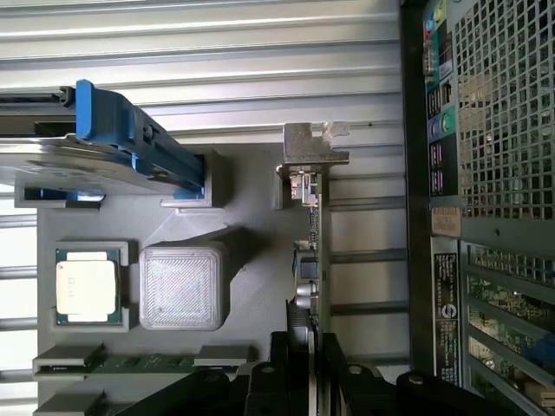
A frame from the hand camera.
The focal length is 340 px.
the surface at (224, 143) depth value (centimeters) = 25
depth of the surface at (362, 144) (centimeters) = 26
more distant of the surface at (469, 139) / the surface at (372, 217) = surface at (372, 217)
the surface at (75, 204) camera distance (centimeters) = 23
